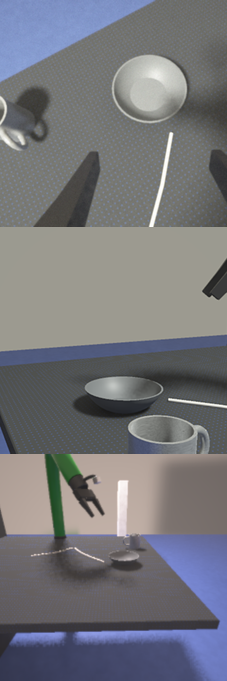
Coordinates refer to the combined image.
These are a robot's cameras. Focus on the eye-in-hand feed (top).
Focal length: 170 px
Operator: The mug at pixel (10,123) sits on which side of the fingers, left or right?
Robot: left
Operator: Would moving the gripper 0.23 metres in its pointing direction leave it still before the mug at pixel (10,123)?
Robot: no
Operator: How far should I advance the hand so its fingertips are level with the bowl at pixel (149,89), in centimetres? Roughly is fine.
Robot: 24 centimetres
